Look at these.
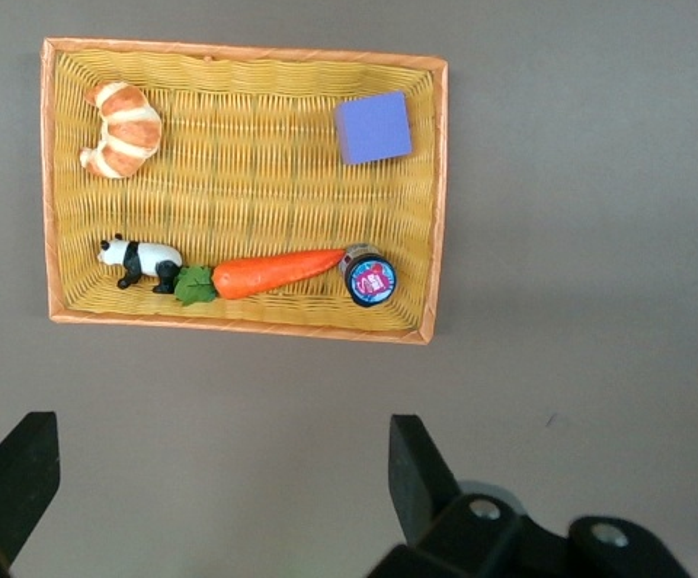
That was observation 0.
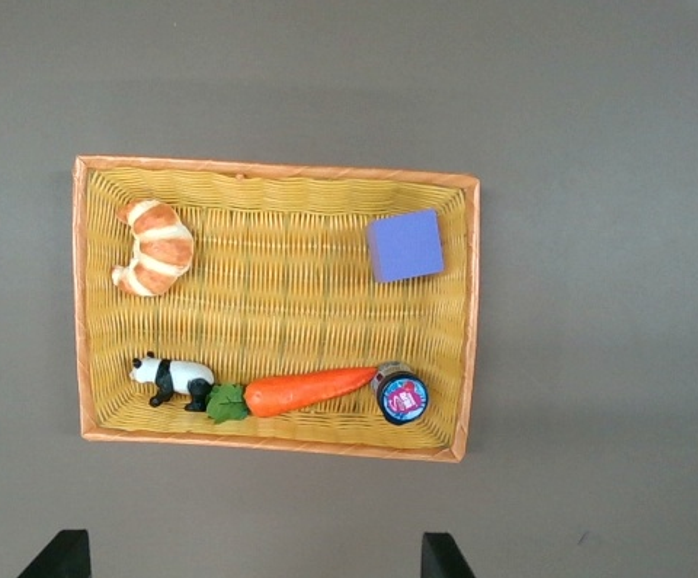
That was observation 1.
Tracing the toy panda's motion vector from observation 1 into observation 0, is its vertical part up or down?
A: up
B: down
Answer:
A: up
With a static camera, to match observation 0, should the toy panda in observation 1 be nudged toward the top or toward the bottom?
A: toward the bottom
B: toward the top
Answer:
B: toward the top
